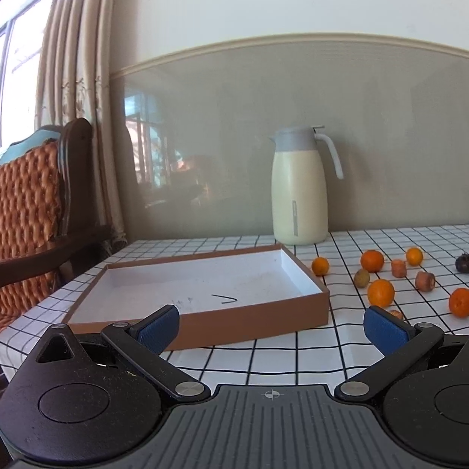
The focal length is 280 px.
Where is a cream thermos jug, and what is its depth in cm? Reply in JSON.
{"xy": [299, 190], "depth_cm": 62.1}
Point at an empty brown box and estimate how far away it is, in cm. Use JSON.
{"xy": [198, 324], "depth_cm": 29.5}
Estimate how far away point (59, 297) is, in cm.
41.9
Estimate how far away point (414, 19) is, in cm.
59.4
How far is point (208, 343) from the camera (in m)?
0.30
